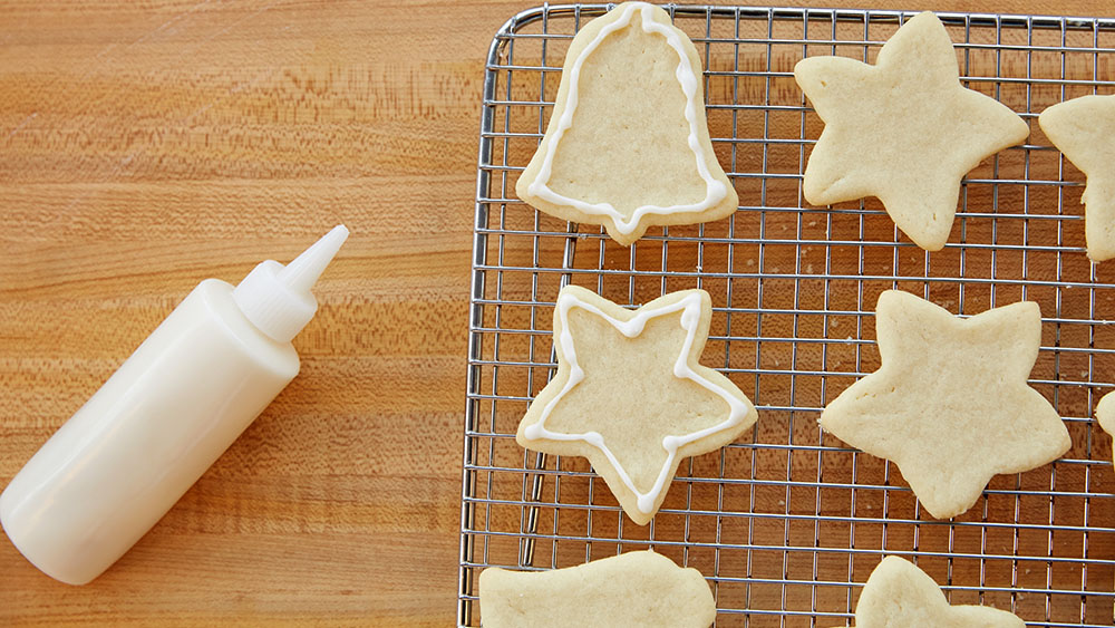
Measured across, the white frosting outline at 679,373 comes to 72 mm.
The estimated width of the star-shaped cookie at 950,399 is 76 mm.
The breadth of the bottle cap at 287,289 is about 25 mm.
